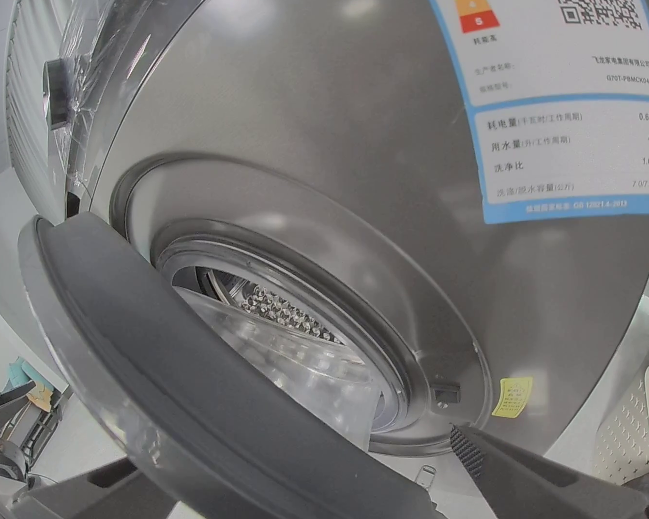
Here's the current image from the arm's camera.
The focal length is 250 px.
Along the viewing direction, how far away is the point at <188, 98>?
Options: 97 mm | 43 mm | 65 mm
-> 97 mm
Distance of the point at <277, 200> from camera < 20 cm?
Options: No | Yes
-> Yes
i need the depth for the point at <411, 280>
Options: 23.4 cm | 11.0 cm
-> 11.0 cm
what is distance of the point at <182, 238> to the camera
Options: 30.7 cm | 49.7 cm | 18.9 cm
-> 18.9 cm
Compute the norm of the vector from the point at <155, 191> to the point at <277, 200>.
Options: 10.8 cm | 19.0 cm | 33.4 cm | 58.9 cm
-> 10.8 cm
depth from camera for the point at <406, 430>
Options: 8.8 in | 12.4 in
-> 8.8 in
